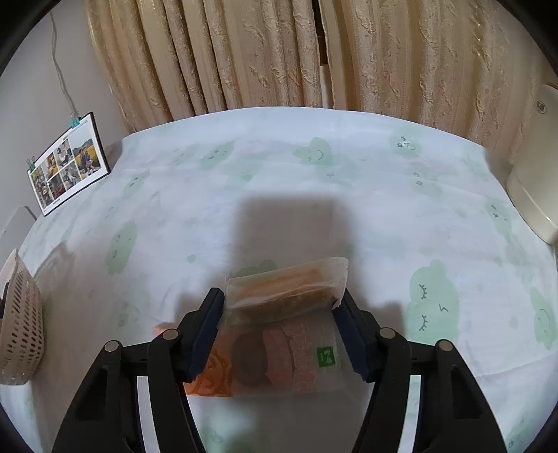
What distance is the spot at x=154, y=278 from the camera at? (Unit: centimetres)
14.9 centimetres.
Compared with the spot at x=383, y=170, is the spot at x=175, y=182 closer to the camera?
No.
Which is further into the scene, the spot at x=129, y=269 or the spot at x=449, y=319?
The spot at x=129, y=269.
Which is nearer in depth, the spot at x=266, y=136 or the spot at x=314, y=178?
The spot at x=314, y=178.
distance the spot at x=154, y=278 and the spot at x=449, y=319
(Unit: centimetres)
21.5 centimetres.
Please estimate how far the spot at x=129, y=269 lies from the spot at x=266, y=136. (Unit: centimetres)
22.7 centimetres.
